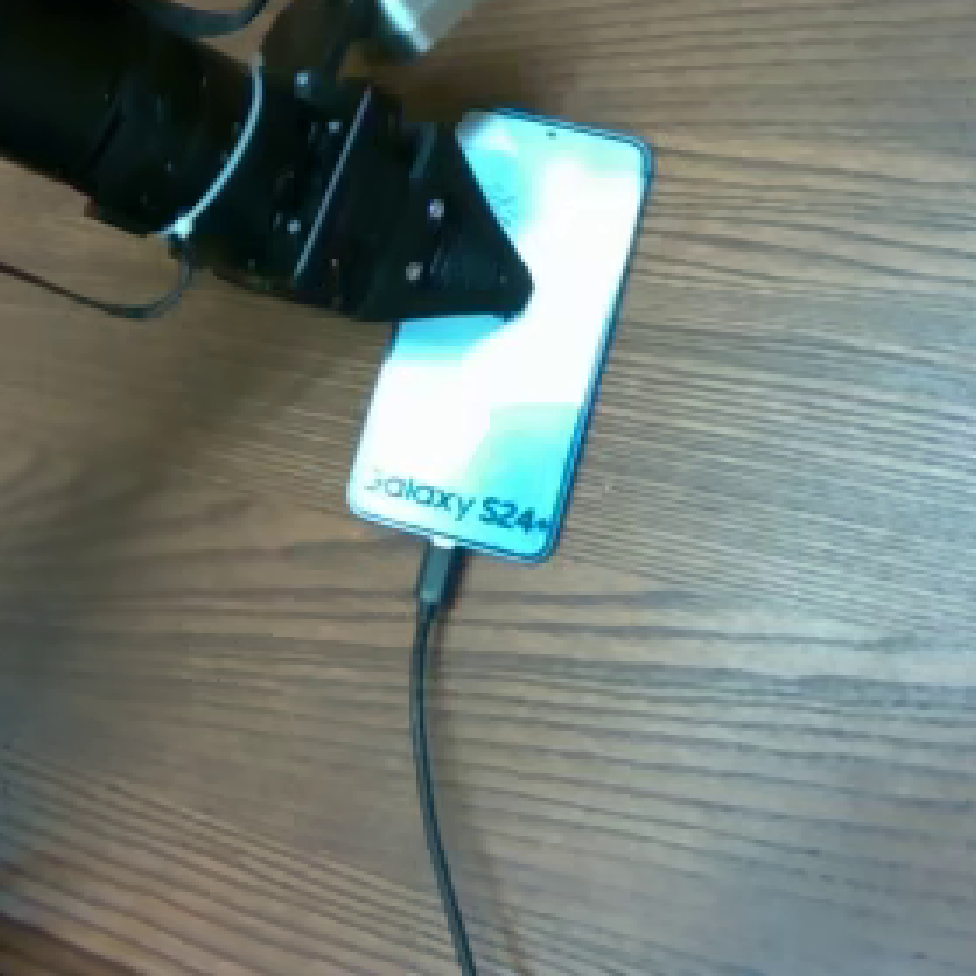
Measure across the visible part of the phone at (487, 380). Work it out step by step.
Real size ~ 16.1 cm
Endpoints: (446, 539), (555, 122)
Size in pixels = sqrt((555 - 446)**2 + (539 - 122)**2) = 431 px
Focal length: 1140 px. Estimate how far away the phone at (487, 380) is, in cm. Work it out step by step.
Depth = focal length * real size / size in pixels = 1140 * 16.1 / 431 = 42.6 cm
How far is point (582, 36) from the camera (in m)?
0.448
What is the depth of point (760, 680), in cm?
37.0
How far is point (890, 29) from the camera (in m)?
0.403
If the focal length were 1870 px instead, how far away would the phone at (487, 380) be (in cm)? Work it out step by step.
Depth = focal length * real size / size in pixels = 1870 * 16.1 / 431 = 69.9 cm
